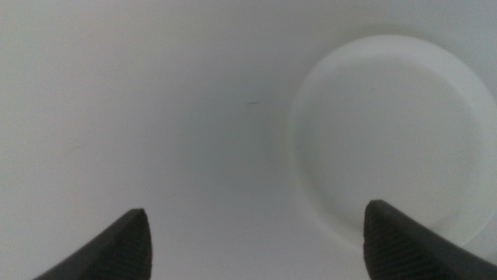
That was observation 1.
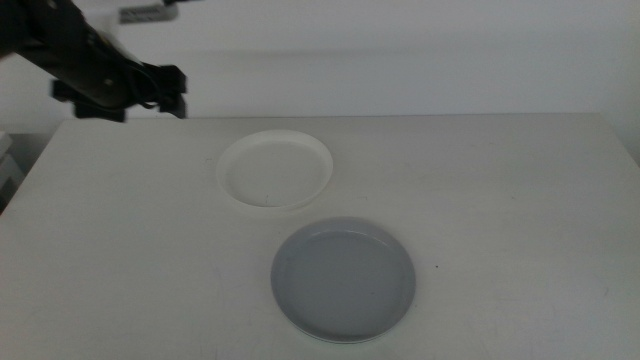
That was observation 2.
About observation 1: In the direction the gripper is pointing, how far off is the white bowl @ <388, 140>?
The white bowl @ <388, 140>: 19.0 cm.
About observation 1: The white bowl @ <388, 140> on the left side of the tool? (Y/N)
N
